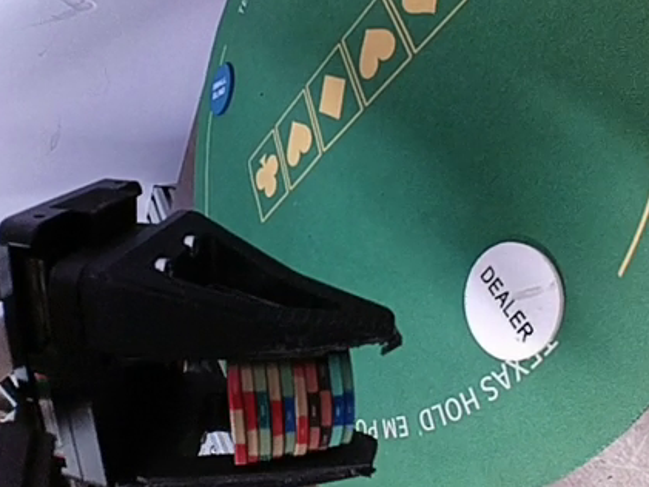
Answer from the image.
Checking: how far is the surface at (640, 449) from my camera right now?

about 151 mm

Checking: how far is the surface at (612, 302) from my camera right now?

about 164 mm

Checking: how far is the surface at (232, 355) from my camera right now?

about 126 mm

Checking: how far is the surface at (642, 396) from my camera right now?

about 151 mm

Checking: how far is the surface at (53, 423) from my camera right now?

about 127 mm

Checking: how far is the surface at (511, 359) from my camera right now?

about 197 mm

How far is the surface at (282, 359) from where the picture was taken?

about 134 mm

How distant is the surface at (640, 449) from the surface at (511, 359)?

about 64 mm

